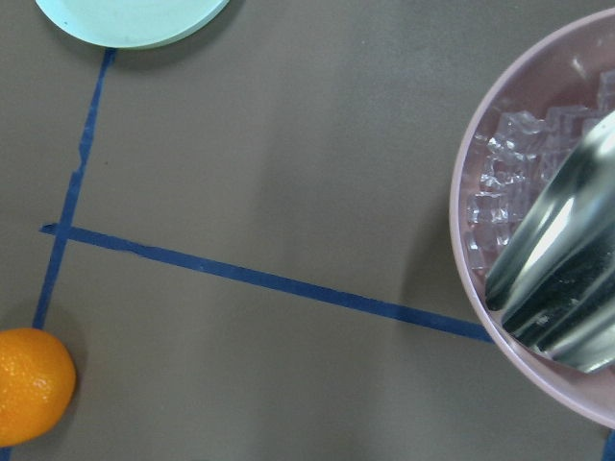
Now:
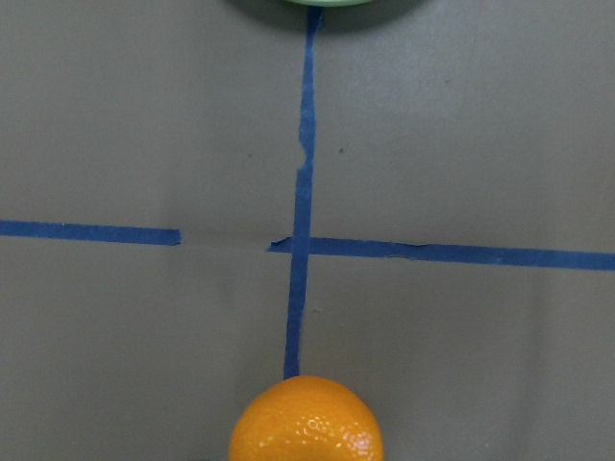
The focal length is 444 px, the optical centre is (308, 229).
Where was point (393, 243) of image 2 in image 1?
[129, 241]
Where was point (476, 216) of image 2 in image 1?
[193, 231]
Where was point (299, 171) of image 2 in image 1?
[73, 173]
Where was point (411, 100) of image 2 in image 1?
[165, 132]
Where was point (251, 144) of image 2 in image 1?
[44, 146]
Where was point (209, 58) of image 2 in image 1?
[28, 74]
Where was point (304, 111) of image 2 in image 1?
[86, 127]
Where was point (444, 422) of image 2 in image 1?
[137, 385]
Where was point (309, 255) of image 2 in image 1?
[68, 240]
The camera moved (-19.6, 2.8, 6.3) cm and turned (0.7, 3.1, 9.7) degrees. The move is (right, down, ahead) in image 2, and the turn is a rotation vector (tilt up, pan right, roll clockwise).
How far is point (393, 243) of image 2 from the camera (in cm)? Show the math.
Match in image 1: (129, 241)
Lens distortion: small
With the camera's turn undone = (129, 241) rotated by (-0.7, -3.1, -9.7) degrees = (106, 280)
Disparity in x = 106 - 393 = -287 px
Pixels from centre = 106 - 308 = -202 px
Depth = (focal length * move right - pixels from centre * move ahead) / disparity = (444 * (-19.6) - (-202) * 6.3) / (-287) = (-8702.4 - (-1272.6)) / (-287) = -7429.8 / (-287) = 25.9 cm
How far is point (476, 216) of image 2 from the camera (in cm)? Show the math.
Match in image 1: (193, 231)
Lens distortion: small
With the camera's turn undone = (193, 231) rotated by (-0.7, -3.1, -9.7) degrees = (170, 258)
Disparity in x = 170 - 476 = -306 px
Pixels from centre = 170 - 308 = -138 px
Depth = (focal length * move right - pixels from centre * move ahead) / disparity = (444 * (-19.6) - (-138) * 6.3) / (-306) = (-8702.4 - (-869.4)) / (-306) = -7833 / (-306) = 25.6 cm
